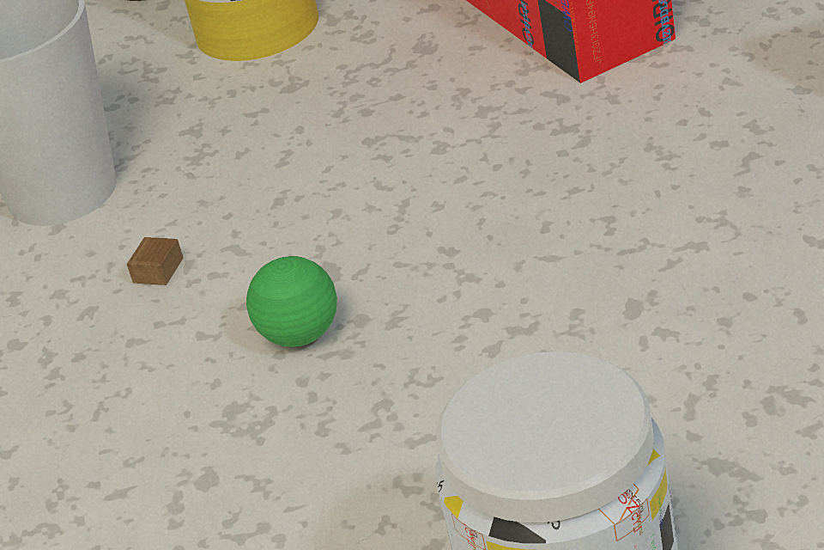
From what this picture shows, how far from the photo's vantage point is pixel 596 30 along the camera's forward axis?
104.1 cm

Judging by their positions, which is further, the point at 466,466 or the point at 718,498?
the point at 718,498

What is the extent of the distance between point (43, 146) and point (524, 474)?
429 mm

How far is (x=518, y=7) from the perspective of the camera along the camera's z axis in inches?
42.66

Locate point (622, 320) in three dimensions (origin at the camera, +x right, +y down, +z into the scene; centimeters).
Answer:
(9.7, 2.1, 89.0)

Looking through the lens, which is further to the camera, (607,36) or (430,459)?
(607,36)

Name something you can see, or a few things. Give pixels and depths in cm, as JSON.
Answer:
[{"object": "block", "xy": [154, 260], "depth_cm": 96.7}, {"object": "ball", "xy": [291, 301], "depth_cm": 88.8}]

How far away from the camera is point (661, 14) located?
1.058 metres

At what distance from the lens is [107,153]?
1038mm

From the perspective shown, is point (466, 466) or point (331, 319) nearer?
point (466, 466)

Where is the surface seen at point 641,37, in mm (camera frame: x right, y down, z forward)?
(126, -130, 1059)

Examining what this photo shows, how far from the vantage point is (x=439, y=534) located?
0.802m

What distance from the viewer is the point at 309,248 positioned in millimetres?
977

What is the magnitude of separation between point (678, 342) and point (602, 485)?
0.736ft

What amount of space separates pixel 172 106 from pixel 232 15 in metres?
0.064

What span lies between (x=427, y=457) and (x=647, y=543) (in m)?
0.176

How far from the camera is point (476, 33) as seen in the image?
3.659 ft

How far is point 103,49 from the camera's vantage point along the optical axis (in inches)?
46.39
